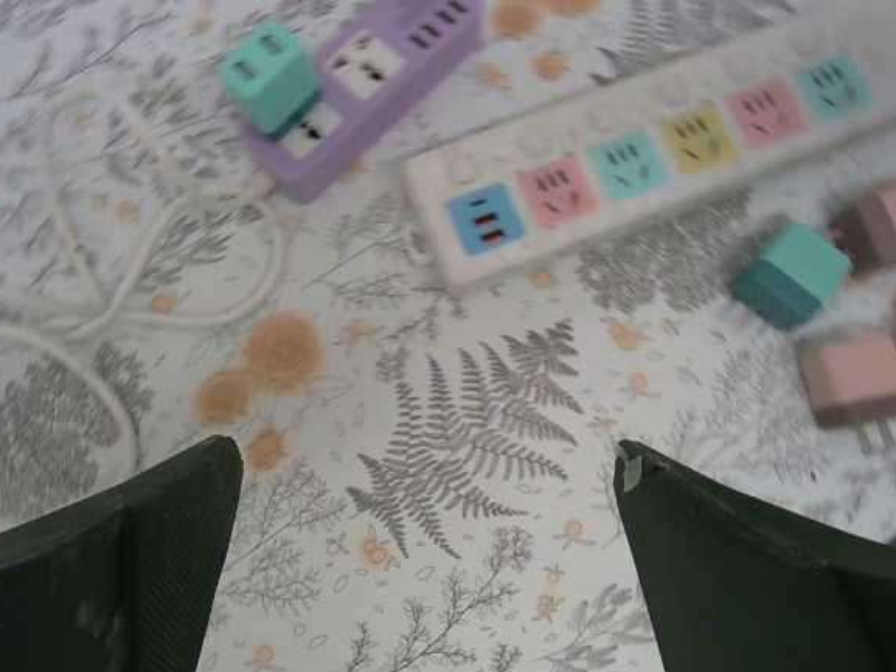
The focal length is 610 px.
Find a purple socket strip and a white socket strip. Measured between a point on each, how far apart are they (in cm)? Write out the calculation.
Purple socket strip: at (387, 55), depth ≈ 34.3 cm
White socket strip: at (659, 148), depth ≈ 33.1 cm
Difference in the image plane ≈ 16.0 cm
Depth difference = 34.3 - 33.1 = 1.2 cm
Distance = √(difference in the image plane² + depth difference²) = √(16.0² + 1.2²) = 16.0 cm
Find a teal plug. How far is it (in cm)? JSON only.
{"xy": [274, 75], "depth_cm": 29.2}
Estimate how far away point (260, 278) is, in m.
0.35
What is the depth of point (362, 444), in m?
0.34
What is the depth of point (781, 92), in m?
0.33
